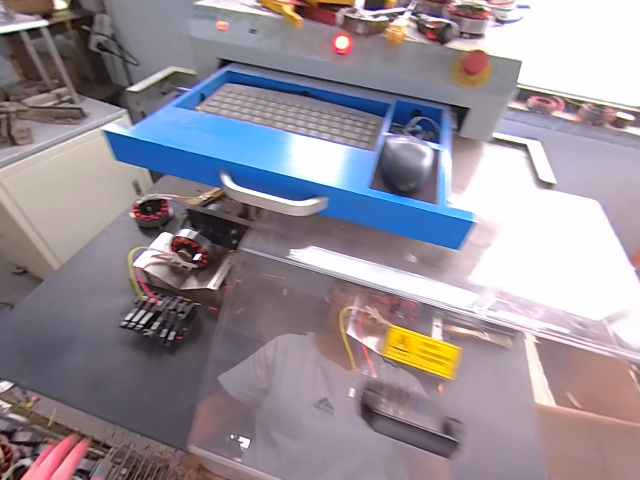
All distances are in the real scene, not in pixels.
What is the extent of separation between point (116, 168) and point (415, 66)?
1.363 m

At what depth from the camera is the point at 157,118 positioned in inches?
17.35

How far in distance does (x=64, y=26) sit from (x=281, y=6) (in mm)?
1442

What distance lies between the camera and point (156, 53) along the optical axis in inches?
64.11

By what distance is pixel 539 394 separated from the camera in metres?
0.930

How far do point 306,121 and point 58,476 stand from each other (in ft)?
1.890

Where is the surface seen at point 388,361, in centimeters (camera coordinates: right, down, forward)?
(15.4, 27.3, 71.6)

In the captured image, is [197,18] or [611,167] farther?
[611,167]

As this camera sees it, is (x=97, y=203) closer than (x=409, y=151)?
No

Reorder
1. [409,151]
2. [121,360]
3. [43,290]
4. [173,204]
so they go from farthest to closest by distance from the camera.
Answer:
[173,204] → [43,290] → [121,360] → [409,151]

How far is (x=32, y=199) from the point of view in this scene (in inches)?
44.96

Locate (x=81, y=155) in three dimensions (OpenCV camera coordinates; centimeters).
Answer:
(-93.3, -33.0, 125.2)

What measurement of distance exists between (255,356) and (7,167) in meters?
1.022

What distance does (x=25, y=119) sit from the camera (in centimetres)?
115.3

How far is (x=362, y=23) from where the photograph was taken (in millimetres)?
548

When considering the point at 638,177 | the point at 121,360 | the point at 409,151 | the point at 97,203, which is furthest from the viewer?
the point at 97,203

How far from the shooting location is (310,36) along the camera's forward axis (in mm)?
558

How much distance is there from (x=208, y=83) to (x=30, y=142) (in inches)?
38.17

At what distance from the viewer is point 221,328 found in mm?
668

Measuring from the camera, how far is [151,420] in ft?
1.963

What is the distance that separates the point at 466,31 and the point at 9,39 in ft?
5.873

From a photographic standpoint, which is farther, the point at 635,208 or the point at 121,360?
the point at 635,208

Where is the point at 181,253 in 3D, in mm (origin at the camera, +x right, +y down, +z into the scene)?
(-279, 28, 643)
